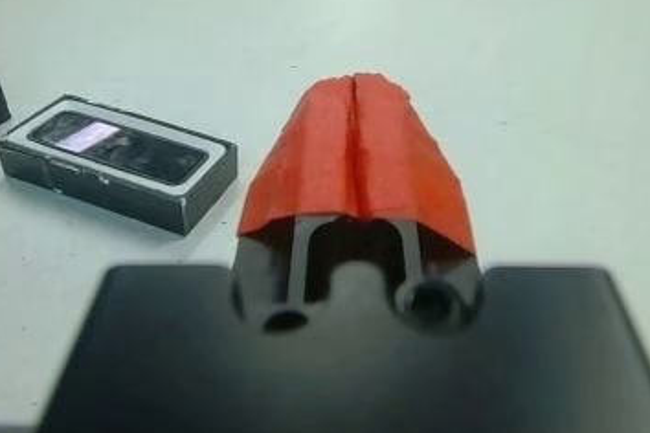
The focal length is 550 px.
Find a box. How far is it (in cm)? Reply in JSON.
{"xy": [149, 169], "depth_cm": 25.3}
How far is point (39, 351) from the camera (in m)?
0.200
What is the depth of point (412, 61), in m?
0.395
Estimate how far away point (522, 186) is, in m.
0.296
